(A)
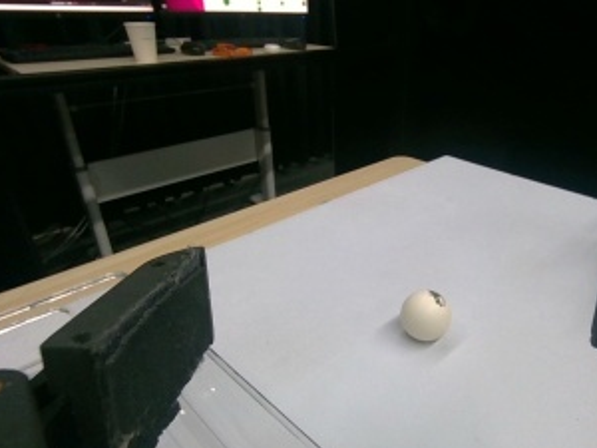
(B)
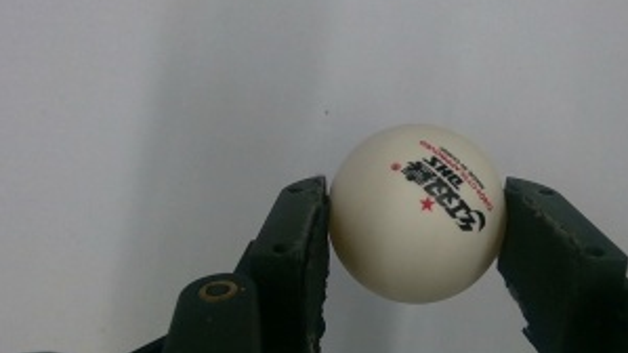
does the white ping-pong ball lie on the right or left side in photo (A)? right
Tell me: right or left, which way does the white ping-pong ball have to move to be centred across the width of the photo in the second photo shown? left
